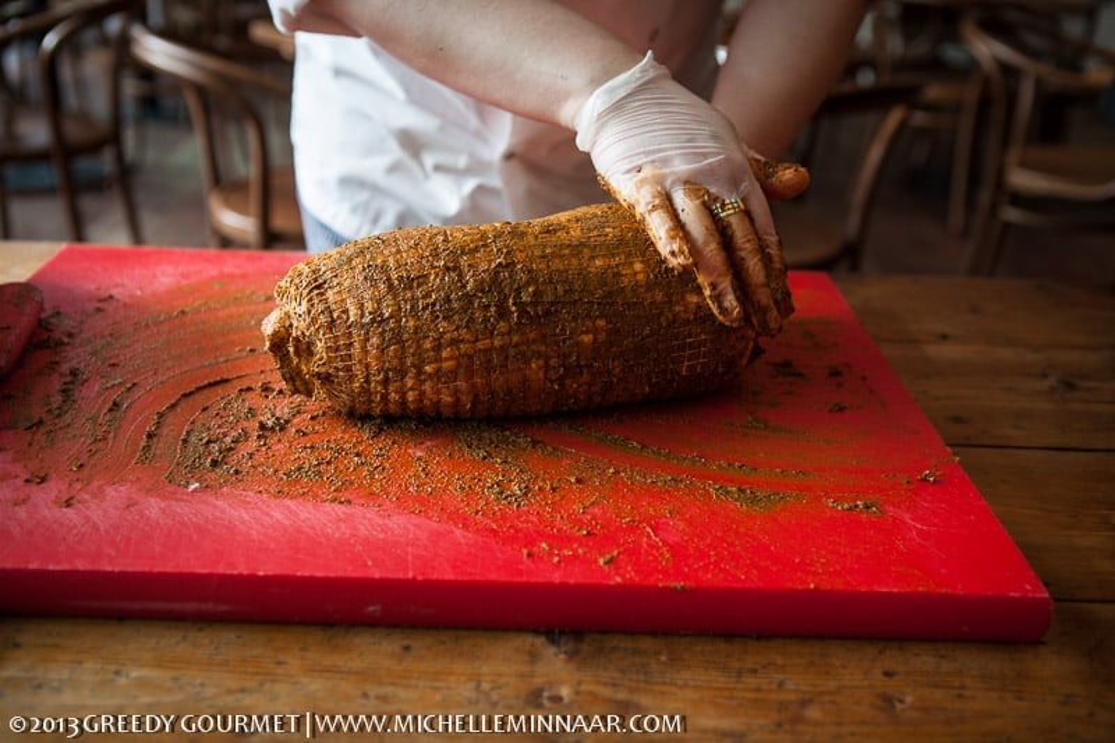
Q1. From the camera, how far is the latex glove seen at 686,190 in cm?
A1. 85.0 centimeters.

